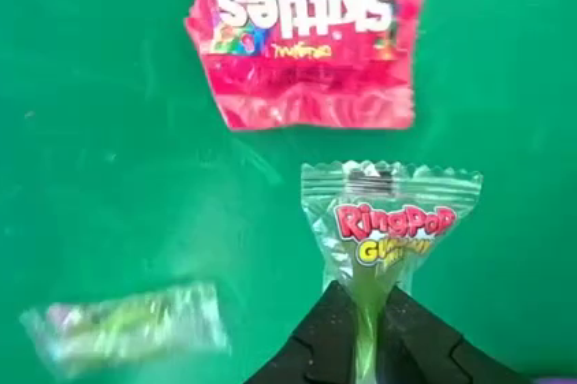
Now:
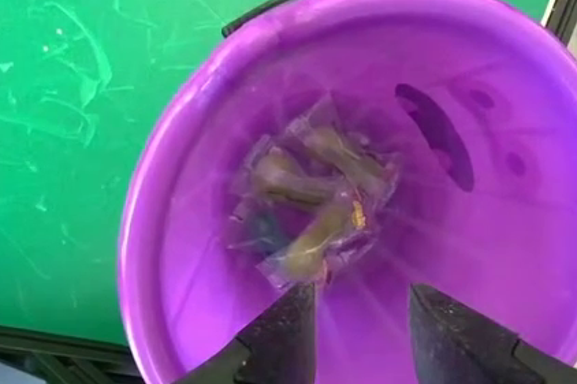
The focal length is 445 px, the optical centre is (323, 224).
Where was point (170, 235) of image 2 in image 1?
out of view
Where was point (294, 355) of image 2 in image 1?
on the gripper
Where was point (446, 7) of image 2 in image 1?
out of view
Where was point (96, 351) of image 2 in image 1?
out of view
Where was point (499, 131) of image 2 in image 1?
out of view
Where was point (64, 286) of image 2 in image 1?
out of view
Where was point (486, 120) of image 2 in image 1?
out of view
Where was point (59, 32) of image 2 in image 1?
hidden
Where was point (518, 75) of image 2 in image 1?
out of view
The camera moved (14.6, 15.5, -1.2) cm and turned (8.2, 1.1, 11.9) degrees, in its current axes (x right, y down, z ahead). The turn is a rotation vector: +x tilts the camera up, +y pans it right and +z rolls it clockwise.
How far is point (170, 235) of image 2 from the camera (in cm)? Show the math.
Same point in image 1: out of view, so can't triangulate
Estimated depth ≈ 12.9 cm
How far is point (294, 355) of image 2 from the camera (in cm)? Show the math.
Same point in image 1: it moves with the camera, so can't triangulate
Estimated depth ≈ 7.2 cm
